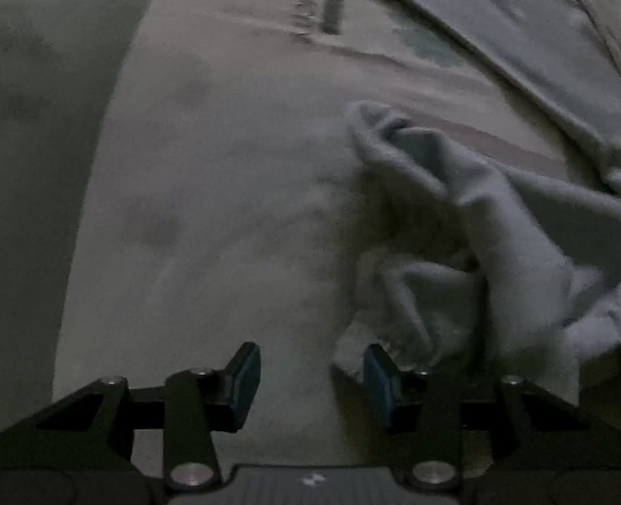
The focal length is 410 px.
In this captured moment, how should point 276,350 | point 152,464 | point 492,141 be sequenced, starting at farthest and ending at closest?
point 492,141, point 276,350, point 152,464

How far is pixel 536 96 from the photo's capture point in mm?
299

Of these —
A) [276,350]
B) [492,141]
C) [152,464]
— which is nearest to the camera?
[152,464]

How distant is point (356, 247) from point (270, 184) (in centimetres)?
5.9

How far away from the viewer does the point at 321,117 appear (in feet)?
0.78

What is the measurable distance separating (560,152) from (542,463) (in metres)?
0.32

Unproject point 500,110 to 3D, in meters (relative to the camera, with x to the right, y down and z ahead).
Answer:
(0.150, -0.112, 0.289)

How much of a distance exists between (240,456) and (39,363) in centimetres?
11.4

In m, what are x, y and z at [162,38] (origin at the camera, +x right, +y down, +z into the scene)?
(-0.093, -0.133, 0.222)

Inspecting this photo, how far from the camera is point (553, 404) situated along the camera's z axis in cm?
7.9

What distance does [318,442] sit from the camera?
20.2cm

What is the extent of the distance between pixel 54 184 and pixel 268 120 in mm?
127

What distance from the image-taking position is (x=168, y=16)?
0.23 m

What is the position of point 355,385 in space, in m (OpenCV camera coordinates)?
(0.024, 0.071, 0.214)

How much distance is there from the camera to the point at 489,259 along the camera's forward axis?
18.5cm

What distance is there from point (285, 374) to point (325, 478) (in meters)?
0.15

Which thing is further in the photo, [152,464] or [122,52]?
[122,52]

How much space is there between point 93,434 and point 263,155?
0.18 meters

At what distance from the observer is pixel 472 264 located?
0.642 feet

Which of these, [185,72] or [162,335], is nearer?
[162,335]

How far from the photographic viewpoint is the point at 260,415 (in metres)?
0.20

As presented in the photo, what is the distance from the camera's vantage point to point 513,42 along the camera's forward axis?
0.32 m

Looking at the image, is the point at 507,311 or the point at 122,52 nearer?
the point at 507,311
